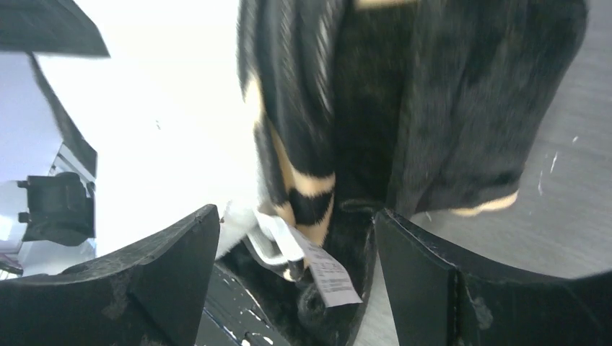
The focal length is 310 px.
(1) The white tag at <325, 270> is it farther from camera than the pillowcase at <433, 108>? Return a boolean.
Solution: true
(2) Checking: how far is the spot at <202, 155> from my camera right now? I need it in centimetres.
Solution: 18.2 cm.
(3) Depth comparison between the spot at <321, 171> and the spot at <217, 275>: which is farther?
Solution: That's the spot at <217, 275>.
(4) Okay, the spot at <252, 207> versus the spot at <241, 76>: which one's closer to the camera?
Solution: Pretty sure it's the spot at <241, 76>.
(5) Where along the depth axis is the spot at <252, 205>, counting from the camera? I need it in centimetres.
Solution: Around 18.8 cm.
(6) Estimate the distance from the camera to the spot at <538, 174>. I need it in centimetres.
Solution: 27.2 cm or so.
